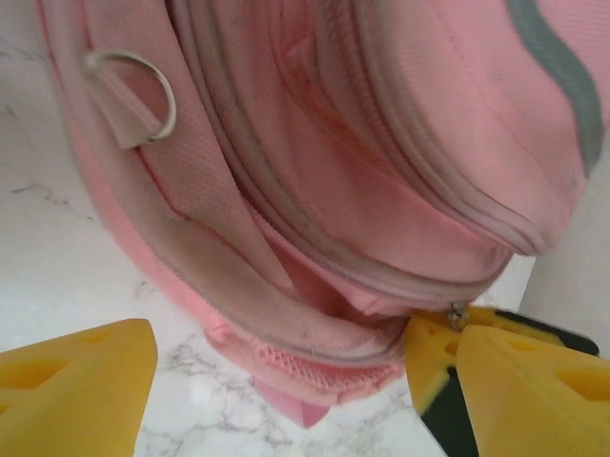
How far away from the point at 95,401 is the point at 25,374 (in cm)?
1.5

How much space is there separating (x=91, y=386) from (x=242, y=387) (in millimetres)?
129

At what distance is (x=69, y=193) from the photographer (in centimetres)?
11.9

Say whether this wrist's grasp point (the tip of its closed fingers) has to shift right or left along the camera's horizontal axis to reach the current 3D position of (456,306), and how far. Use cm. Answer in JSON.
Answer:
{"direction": "right", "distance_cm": 5.1}

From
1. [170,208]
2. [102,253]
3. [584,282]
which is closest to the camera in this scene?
[170,208]

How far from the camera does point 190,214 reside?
93 millimetres

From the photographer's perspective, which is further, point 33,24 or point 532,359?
point 33,24

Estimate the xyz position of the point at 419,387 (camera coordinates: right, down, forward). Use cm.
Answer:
(4.1, 5.6, 13.1)

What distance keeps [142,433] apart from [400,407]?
0.745 ft

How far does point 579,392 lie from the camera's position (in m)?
0.072

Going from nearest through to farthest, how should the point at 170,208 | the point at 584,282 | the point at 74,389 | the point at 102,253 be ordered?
the point at 74,389, the point at 170,208, the point at 102,253, the point at 584,282

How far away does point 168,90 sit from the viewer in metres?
0.086

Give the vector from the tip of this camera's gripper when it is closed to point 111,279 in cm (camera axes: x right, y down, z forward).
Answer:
(-7.1, -1.6, 4.1)

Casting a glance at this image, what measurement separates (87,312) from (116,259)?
0.021 m

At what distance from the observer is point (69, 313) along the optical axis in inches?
5.00

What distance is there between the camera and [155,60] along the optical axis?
85 millimetres

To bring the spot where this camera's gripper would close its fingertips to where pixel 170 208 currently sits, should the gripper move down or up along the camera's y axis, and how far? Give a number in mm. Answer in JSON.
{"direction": "up", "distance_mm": 40}

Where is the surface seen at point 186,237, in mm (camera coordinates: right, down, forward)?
(-29, 2, 95)

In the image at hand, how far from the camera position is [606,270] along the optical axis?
59.2 centimetres

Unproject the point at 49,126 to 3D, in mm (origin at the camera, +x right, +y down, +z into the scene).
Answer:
(-76, -31, 112)

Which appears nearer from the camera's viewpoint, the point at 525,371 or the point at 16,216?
the point at 525,371

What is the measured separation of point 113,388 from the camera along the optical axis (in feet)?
0.252

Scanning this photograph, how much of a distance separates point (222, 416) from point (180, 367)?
41mm

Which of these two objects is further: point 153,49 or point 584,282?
point 584,282

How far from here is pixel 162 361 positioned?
15.4cm

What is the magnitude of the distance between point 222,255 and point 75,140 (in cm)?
6.2

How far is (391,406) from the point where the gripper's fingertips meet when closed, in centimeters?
24.4
